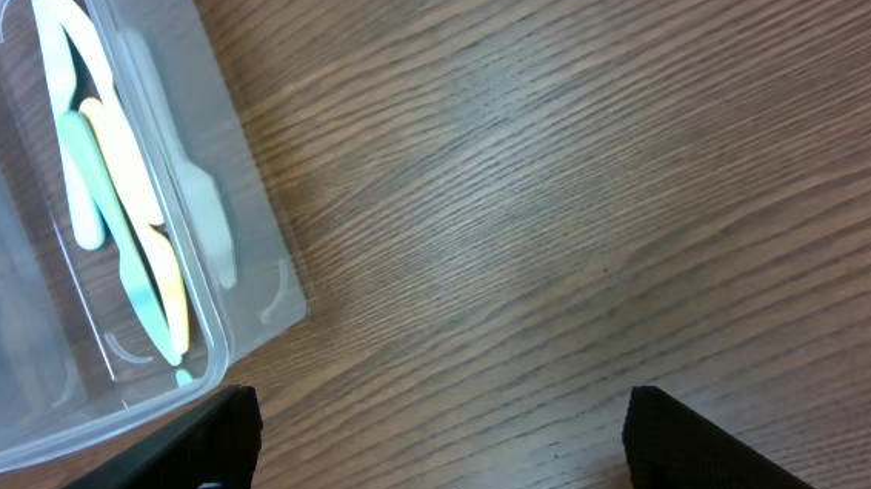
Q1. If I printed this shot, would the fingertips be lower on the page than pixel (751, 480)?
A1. no

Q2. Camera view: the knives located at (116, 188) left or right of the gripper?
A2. left

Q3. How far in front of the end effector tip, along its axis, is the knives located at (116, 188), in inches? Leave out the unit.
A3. 9

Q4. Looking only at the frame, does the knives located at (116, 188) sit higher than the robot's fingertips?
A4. yes

